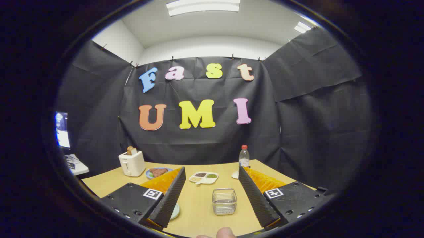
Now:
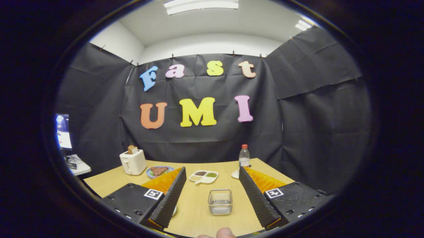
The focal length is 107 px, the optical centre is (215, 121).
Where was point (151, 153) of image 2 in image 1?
[150, 155]
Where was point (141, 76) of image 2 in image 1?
[140, 77]
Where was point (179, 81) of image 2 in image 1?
[178, 83]
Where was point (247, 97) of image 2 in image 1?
[245, 99]
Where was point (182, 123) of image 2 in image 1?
[181, 125]
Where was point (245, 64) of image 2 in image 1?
[244, 67]
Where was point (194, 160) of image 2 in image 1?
[193, 162]
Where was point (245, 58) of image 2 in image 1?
[244, 61]
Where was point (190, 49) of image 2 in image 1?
[190, 51]
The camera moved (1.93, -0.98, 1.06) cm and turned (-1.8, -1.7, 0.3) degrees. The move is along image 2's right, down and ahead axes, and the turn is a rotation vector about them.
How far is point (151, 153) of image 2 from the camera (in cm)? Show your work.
In image 1: (150, 155)
Lens distortion: too large to triangulate
Depth ~ 89.7 cm
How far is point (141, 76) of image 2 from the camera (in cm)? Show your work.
In image 1: (140, 77)
Lens distortion: too large to triangulate
Depth ~ 97.6 cm
